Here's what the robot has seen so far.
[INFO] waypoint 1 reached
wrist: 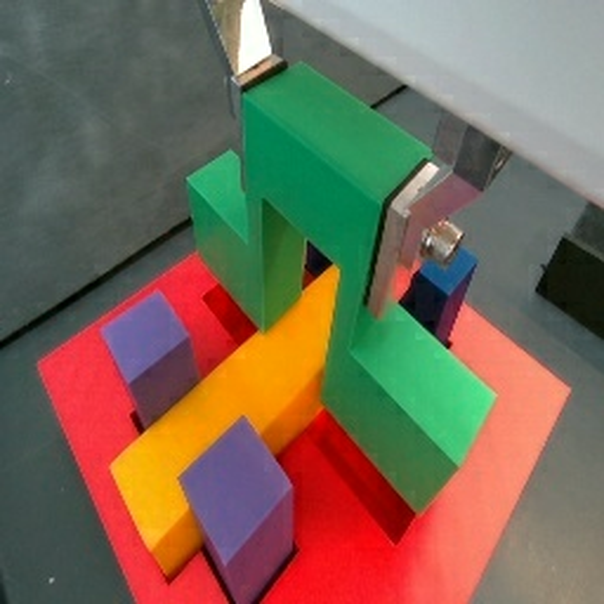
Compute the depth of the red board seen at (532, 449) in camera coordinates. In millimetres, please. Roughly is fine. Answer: 198 mm.
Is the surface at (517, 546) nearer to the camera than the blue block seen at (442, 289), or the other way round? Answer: The blue block seen at (442, 289).
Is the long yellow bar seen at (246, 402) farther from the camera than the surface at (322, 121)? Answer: Yes.
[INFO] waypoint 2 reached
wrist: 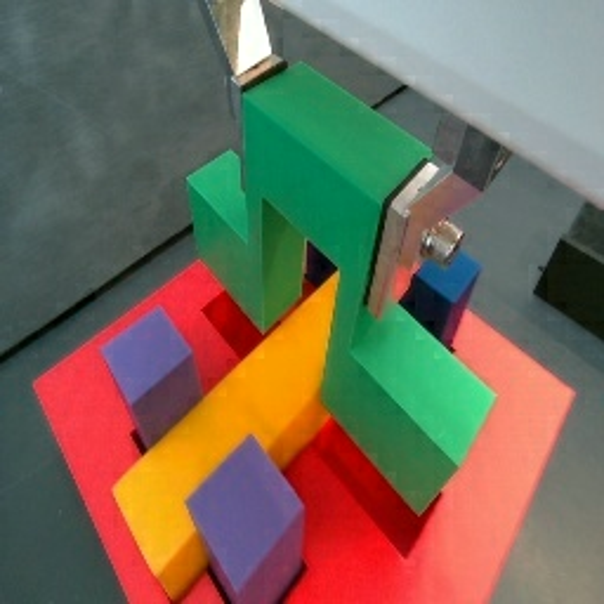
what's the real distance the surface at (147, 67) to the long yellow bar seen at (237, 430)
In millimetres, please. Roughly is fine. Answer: 306 mm.
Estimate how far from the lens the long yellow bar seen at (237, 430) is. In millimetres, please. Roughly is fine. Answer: 173 mm.
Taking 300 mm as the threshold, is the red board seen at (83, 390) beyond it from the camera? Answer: No.
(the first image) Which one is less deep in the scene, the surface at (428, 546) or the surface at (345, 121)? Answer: The surface at (345, 121).
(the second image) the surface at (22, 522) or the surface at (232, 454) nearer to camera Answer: The surface at (232, 454).
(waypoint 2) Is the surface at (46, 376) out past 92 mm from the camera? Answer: Yes.
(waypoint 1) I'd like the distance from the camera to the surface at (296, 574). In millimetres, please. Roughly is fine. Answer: 166 mm.
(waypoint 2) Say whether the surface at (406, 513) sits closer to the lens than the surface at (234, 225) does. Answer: No.
